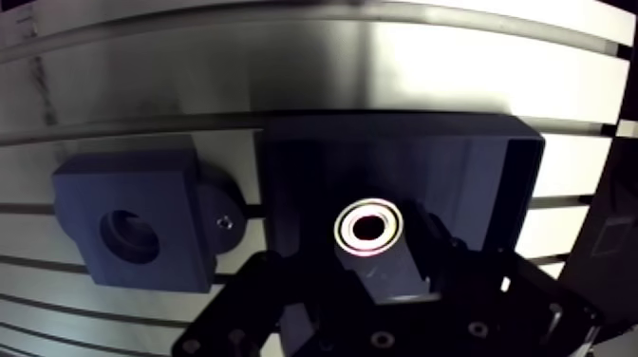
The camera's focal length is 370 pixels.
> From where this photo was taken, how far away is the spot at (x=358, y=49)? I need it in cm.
14.8 centimeters.
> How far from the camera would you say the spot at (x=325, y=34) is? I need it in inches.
5.7 inches.
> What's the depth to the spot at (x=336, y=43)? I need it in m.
0.147 meters.
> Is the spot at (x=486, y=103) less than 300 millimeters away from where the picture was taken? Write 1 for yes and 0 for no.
1
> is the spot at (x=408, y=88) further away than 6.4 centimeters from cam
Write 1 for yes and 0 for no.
1
